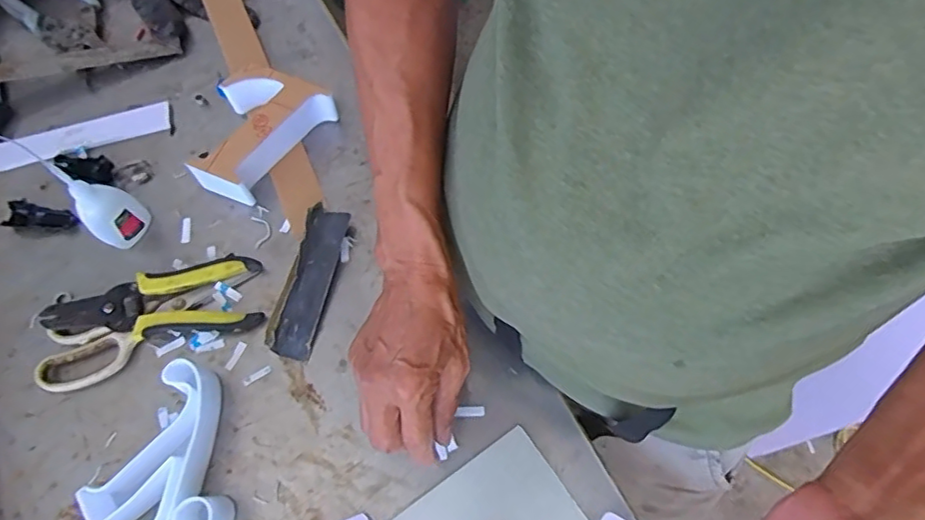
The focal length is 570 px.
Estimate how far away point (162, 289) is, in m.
0.479
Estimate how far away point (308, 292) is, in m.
0.475
